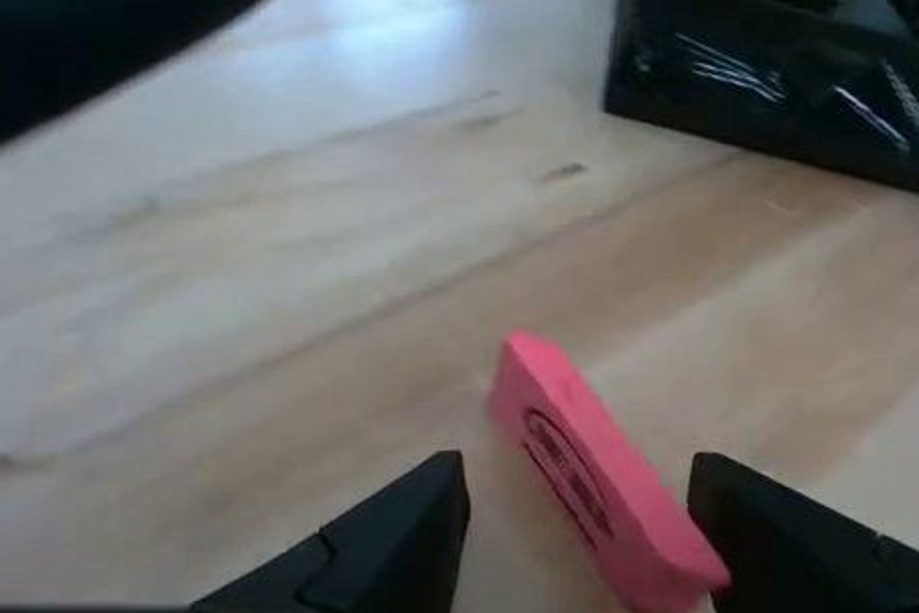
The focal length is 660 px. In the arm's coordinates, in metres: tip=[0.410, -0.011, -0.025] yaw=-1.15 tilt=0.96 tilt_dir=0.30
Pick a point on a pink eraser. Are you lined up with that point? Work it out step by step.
Pink eraser: pixel (599, 478)
Where the gripper would land if lowered straight down: (578, 486)
Offset right in the picture ≈ -0.001 m
Offset up in the picture ≈ -0.006 m
Picture right, in the arm's axes = (cos(yaw), sin(yaw)) = (cos(-1.15), sin(-1.15)) = (0.408, -0.913)
Picture up, in the arm's axes = (-sin(yaw), cos(yaw)) = (0.913, 0.408)
Move = offset right × picture right + offset up × picture up = -0.001 × (0.408, -0.913) + (-0.006) × (0.913, 0.408) = (-0.006, -0.002) m
Target = tip + move = (0.410, -0.011) + (-0.006, -0.002) = (0.404, -0.013) m
Distance to move = √((-0.006)² + (-0.002)²) = 0.006 m
Lined up (within 0.02 m)? 0.006 < 0.02, so yes
